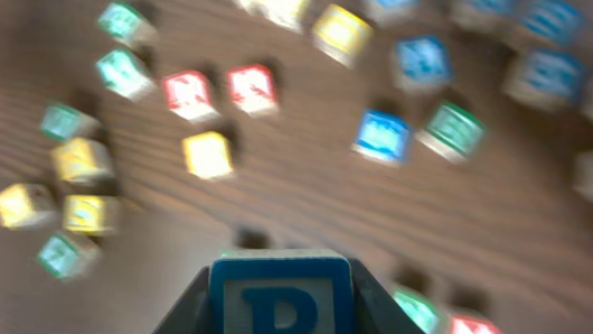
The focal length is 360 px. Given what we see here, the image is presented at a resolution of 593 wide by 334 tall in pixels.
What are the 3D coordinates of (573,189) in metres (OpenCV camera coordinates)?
(0.219, 0.018, 0.300)

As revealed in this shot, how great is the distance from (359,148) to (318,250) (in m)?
0.093

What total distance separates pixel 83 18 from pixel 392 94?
31.6 cm

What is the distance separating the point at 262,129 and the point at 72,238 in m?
0.194

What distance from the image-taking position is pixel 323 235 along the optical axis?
1.025ft

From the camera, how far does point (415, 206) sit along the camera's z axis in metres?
0.309

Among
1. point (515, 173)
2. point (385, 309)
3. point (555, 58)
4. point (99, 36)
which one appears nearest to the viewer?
point (385, 309)

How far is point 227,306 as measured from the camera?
0.256 ft

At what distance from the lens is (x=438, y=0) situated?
1.068 feet

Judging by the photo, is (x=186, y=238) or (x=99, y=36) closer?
(x=186, y=238)

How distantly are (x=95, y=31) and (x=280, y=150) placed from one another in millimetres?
227

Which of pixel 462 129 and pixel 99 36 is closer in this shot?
pixel 462 129

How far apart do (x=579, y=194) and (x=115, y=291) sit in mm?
399

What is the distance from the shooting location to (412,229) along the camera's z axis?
1.008 ft

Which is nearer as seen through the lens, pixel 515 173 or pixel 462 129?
pixel 462 129

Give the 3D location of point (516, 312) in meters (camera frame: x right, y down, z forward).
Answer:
(0.171, 0.113, 0.294)

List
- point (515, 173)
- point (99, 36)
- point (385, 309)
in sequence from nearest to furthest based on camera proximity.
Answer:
point (385, 309)
point (515, 173)
point (99, 36)

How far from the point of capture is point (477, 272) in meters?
0.300

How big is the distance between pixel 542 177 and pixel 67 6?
47.2cm

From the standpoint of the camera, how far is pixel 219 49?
0.338 m

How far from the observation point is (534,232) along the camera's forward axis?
0.299 metres

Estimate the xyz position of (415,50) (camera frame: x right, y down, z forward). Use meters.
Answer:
(0.094, -0.092, 0.292)

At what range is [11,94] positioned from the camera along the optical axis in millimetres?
352
